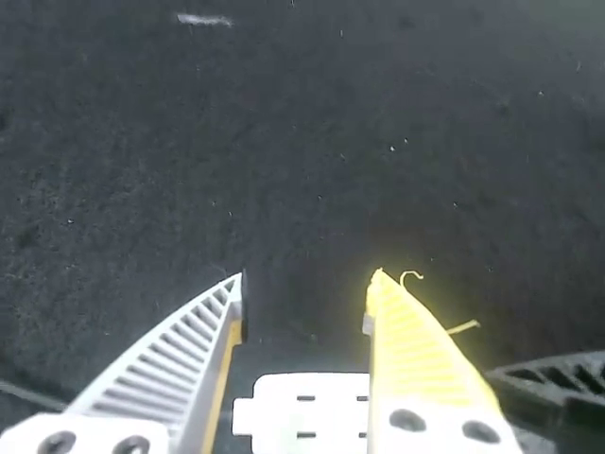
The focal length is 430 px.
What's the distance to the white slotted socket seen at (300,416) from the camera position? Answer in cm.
15.2

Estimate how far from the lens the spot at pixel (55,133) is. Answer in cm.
20.7

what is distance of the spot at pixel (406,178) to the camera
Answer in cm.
22.9

